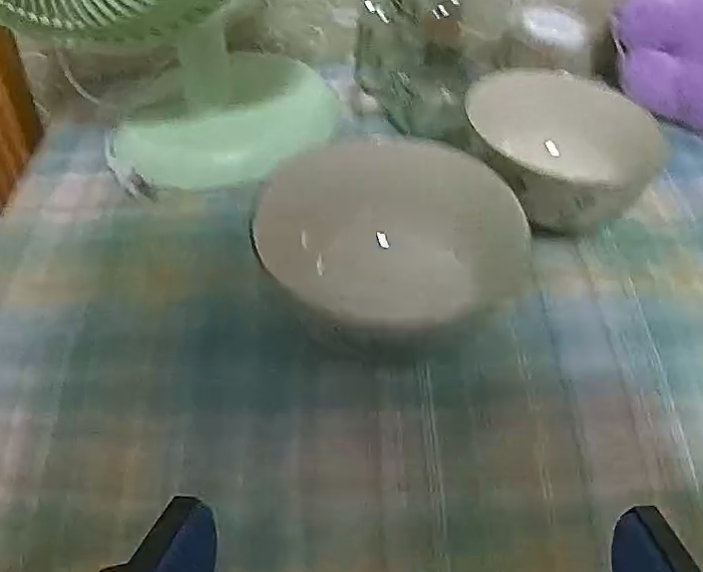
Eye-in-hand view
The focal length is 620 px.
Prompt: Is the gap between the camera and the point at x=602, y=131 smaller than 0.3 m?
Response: No.

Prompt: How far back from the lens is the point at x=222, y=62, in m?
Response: Roughly 0.410 m.

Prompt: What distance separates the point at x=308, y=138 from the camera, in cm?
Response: Roughly 42.3 cm.

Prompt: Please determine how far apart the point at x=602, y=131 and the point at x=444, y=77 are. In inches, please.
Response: Roughly 4.3 in.

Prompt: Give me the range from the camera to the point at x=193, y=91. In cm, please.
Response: Roughly 41.7 cm.

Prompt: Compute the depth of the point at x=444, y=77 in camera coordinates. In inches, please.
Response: Roughly 15.4 in.

